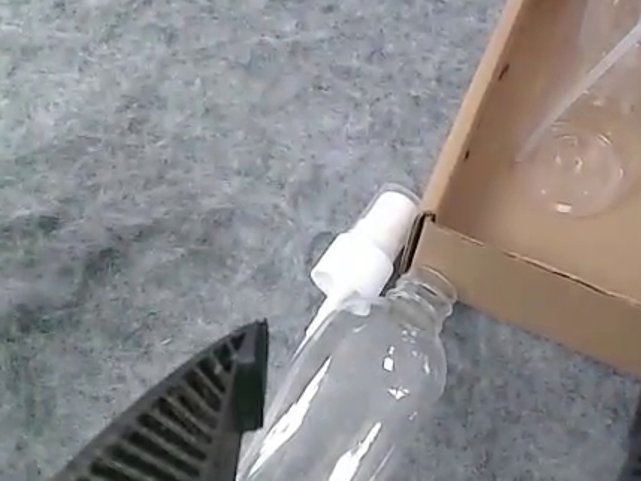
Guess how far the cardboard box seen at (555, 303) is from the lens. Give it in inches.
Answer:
7.7 in
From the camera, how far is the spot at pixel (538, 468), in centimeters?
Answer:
20.5 cm
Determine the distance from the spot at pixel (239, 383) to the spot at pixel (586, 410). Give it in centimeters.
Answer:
14.1 cm
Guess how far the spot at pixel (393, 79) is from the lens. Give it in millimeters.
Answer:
266 mm
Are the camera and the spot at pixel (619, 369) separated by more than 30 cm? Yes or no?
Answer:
no
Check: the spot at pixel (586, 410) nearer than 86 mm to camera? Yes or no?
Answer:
no
